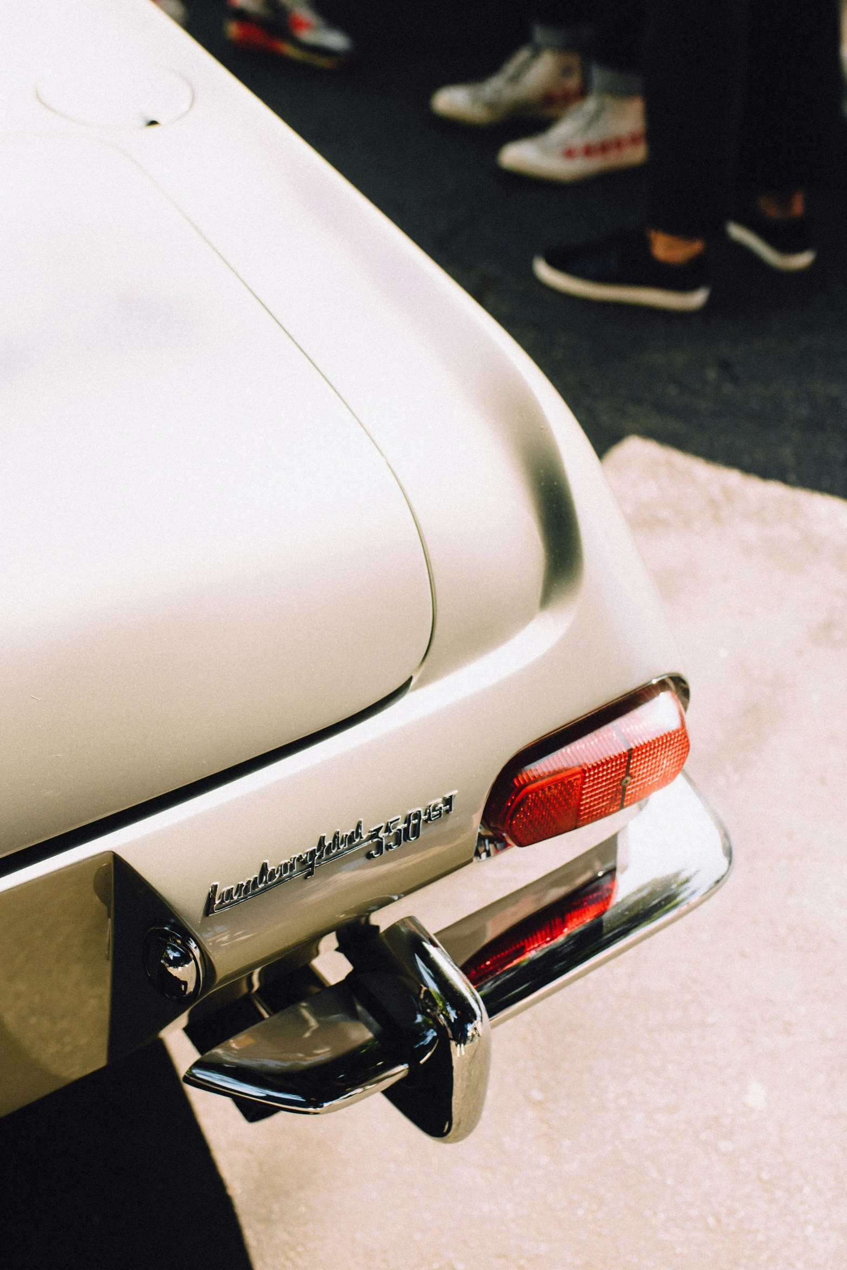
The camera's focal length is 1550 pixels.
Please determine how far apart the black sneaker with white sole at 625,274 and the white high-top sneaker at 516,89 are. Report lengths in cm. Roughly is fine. About 72 centimeters, straight-line.
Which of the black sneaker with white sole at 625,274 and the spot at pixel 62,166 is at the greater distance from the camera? The farther one is the black sneaker with white sole at 625,274.
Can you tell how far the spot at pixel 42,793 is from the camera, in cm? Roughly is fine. It's 86 centimeters away.
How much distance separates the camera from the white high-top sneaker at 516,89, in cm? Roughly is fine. Approximately 286 centimeters.
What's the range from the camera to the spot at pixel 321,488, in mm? I'd say 940 millimeters.
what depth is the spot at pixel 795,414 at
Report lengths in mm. Its depth is about 2118 millimeters.
